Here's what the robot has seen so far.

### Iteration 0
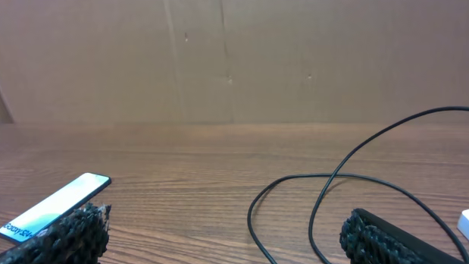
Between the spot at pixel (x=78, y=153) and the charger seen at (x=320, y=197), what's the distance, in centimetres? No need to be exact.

approx. 56 centimeters

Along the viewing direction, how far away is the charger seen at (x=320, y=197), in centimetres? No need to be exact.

approx. 36 centimeters


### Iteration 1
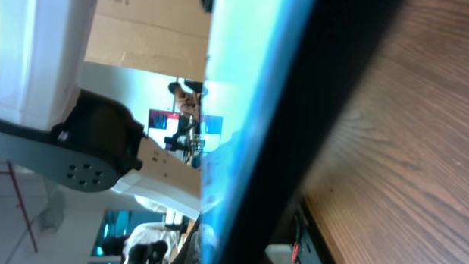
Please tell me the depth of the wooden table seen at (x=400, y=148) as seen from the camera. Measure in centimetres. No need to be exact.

approx. 30 centimeters

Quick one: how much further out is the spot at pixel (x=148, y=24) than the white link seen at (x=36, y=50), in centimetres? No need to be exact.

approx. 55 centimeters


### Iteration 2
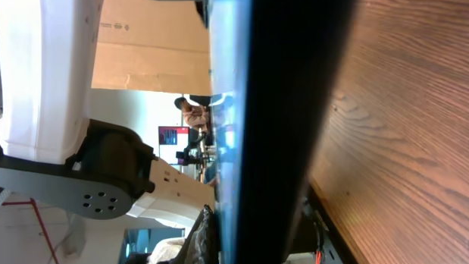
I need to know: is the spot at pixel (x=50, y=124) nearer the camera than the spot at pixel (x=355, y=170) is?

yes

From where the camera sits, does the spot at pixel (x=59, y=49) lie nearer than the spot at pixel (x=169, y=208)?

yes

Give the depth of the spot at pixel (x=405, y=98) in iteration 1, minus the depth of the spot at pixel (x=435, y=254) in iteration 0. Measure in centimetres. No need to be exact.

24 centimeters

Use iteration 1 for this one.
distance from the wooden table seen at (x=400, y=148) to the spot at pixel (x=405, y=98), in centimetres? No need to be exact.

approx. 6 centimeters

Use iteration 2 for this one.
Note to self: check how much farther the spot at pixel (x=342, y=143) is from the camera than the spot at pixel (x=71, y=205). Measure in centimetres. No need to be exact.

approx. 16 centimeters

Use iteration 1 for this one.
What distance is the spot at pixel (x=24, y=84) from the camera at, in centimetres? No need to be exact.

approx. 20 centimeters

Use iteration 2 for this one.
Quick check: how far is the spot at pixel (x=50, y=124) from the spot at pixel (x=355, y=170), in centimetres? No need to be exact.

approx. 40 centimeters

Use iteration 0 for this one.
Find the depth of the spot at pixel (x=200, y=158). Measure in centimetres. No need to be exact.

approx. 51 centimeters

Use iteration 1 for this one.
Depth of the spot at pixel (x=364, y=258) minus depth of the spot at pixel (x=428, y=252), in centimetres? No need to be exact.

approx. 7 centimeters

